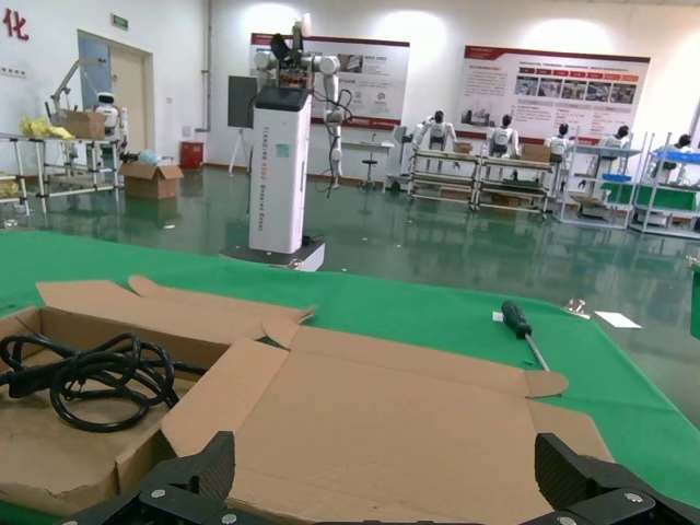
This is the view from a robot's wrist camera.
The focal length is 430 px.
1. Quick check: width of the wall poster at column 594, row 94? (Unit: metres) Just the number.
1.165
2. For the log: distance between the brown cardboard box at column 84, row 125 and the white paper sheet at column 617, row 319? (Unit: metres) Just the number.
5.268
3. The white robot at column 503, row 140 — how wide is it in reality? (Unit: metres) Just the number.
0.418
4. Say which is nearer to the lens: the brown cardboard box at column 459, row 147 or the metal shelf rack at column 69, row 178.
metal shelf rack
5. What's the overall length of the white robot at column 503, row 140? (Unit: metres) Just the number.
0.615
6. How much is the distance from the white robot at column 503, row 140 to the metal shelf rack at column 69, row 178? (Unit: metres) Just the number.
5.603
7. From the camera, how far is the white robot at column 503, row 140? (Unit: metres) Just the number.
6.249
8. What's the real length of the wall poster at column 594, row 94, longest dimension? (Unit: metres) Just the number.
2.496
